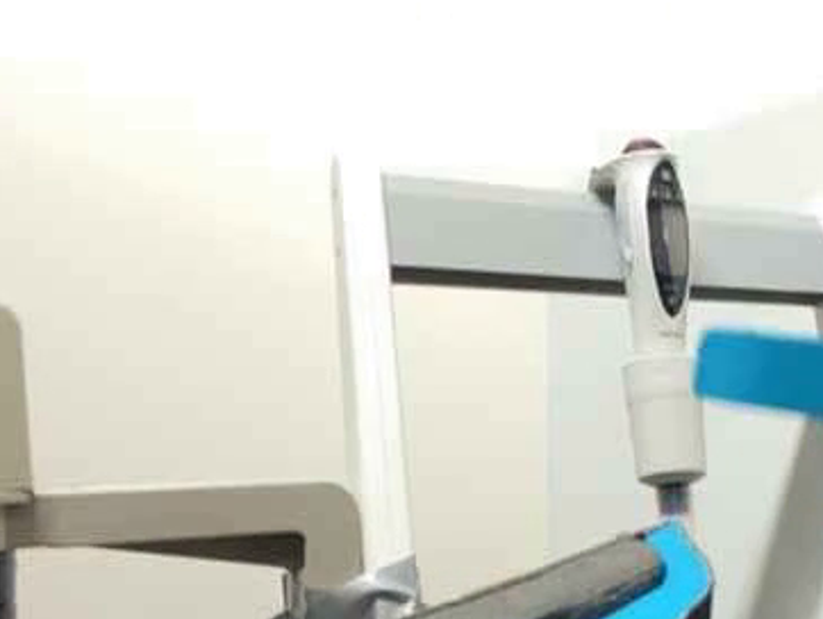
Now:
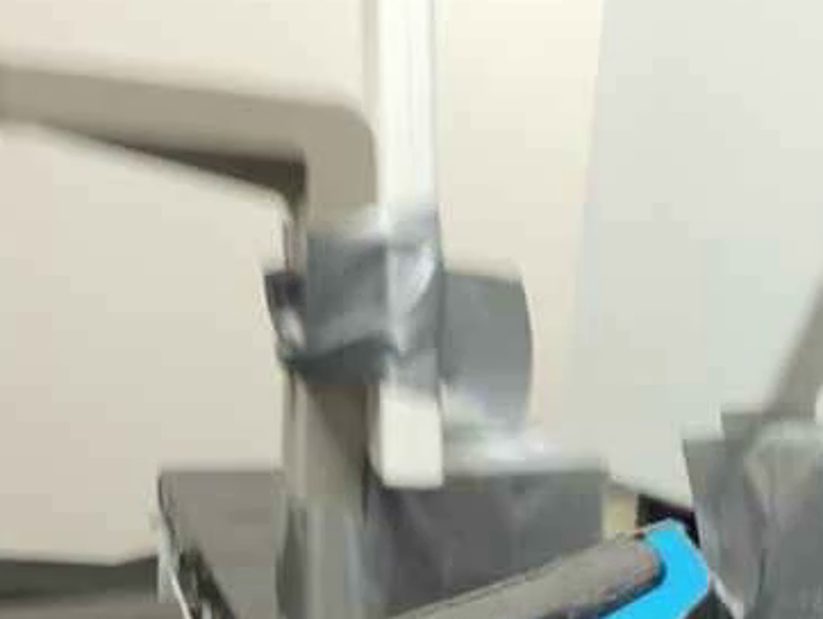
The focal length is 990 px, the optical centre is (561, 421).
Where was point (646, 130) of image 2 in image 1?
[596, 412]
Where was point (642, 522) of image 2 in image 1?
out of view
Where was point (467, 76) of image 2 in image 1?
[435, 357]
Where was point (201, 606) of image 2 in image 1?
out of view
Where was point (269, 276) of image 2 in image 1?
out of view
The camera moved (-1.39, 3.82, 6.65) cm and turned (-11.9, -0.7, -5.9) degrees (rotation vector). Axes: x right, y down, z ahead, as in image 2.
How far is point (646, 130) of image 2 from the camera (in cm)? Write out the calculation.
Same point in image 1: (596, 412)
Lens distortion: small
Without the rotation = (596, 412) rotated by (11.9, 0.7, 5.9) degrees = (621, 208)
Disparity in y = 208 - 130 = 78 px
Pixels from centre = 208 - 421 = -213 px
Depth = (focal length · move down - pixels from centre · move ahead) / disparity = (990 · 3.82 - (-213) · 6.65) / 78 = (3781.8 - (-1416.45)) / 78 = 5198.25 / 78 = 66.6 cm
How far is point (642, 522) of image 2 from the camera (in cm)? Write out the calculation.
Same point in image 1: out of view, so can't triangulate
Depth by eye ≈ 73.6 cm
